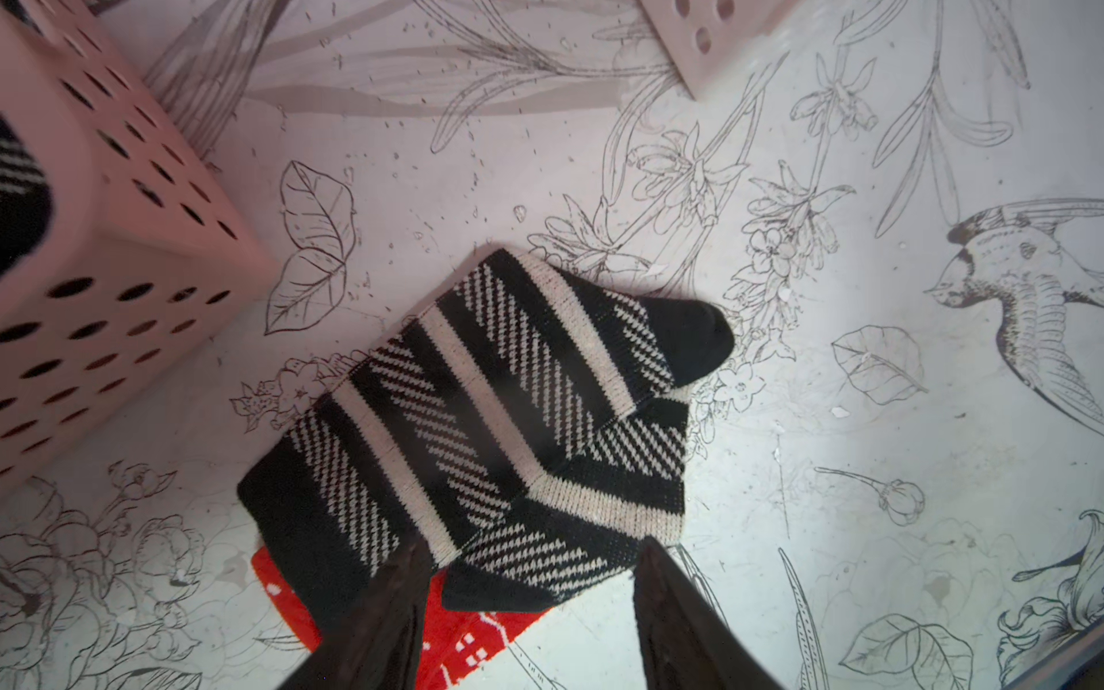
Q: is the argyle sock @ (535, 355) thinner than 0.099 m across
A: yes
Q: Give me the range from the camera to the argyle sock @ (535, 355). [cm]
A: 14.5 cm
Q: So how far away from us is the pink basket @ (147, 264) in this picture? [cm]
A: 9.5 cm
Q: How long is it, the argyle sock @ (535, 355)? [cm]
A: 16.0 cm
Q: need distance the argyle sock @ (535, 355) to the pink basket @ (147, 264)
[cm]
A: 11.0 cm
